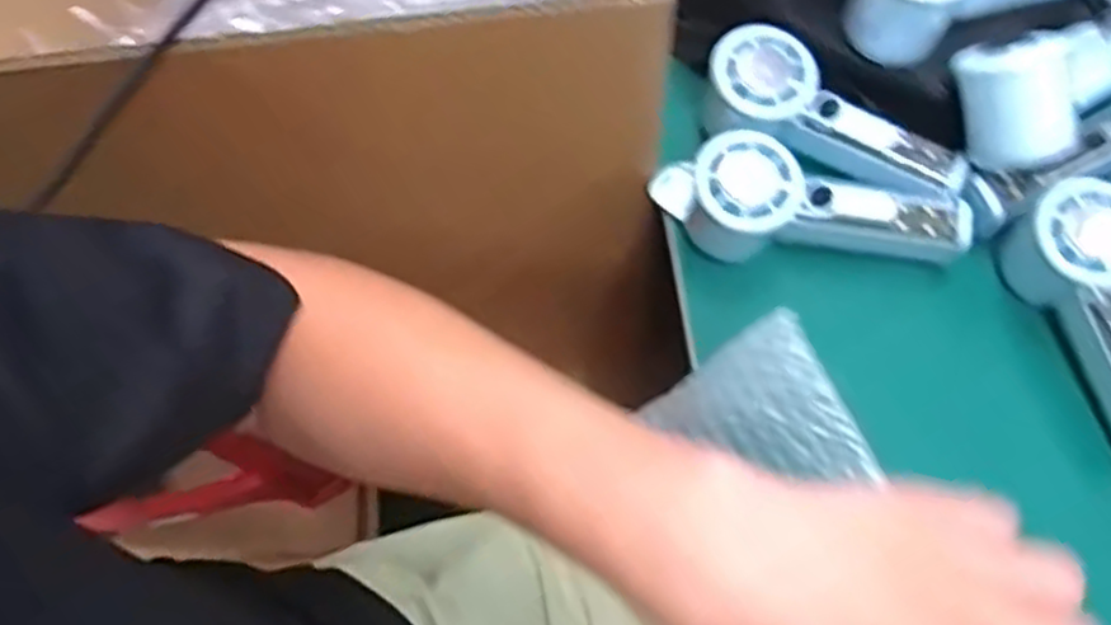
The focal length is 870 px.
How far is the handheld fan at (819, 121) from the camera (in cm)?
50.0
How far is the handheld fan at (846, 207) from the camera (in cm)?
49.5
